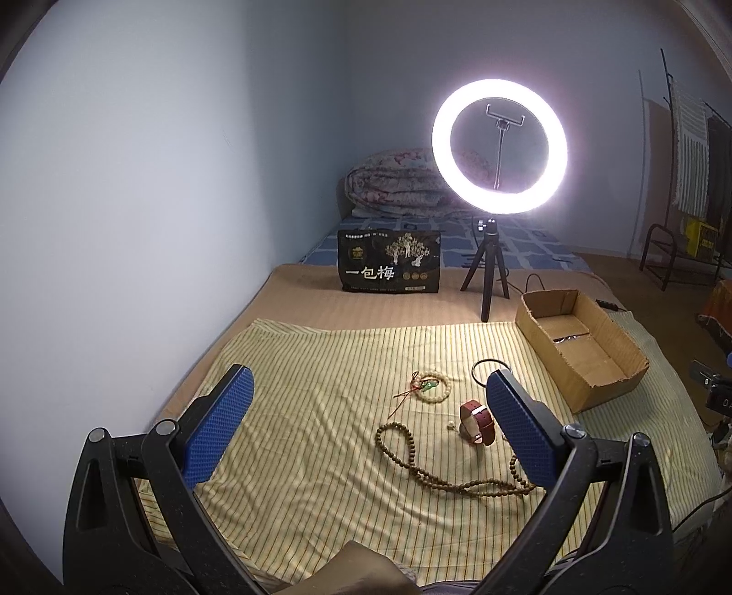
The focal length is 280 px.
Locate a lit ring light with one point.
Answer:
(498, 147)

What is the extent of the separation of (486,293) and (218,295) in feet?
1.872

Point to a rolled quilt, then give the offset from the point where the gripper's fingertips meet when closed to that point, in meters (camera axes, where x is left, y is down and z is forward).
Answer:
(393,184), offset (-0.126, -0.522, 1.115)

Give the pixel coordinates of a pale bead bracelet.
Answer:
(434, 387)

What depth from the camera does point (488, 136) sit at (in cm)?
143.0

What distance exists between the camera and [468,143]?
4.849ft

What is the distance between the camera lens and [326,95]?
1.047 meters

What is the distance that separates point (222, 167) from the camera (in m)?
0.525

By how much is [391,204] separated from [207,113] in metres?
0.966

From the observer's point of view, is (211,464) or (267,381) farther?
(267,381)

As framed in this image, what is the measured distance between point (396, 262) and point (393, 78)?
143.7cm

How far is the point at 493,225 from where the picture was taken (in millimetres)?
518

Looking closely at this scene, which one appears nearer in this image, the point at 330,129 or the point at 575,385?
the point at 575,385

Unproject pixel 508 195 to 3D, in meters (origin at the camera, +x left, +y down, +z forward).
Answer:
(-0.268, -0.177, 0.465)

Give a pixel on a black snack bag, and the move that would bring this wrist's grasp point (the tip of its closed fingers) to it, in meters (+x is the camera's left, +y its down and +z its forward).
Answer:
(389, 261), offset (-0.053, -0.098, 0.510)

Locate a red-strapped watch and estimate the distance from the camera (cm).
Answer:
(477, 422), 28.4 cm

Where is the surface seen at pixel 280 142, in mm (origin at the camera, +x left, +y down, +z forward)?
(261, -447, 749)

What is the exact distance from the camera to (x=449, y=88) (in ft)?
4.403

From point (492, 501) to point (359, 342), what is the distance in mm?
354

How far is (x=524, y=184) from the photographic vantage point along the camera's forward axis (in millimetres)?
438

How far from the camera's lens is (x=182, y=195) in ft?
1.398

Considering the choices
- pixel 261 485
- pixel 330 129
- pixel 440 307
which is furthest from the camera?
pixel 330 129
